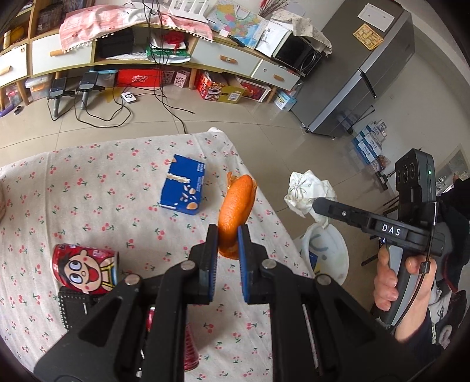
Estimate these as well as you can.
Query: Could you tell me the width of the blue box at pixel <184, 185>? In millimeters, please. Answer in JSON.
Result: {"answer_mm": 59}
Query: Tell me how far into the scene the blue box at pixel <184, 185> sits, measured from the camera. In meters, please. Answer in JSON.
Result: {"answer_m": 0.270}
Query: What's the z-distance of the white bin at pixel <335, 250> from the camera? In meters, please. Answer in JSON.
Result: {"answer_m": 0.446}
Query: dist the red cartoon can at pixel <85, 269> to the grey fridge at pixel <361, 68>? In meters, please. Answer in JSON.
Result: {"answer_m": 1.818}
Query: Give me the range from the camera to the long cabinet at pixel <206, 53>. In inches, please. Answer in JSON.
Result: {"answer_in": 33.0}
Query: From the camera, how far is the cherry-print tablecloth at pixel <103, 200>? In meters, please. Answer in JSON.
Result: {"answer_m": 0.220}
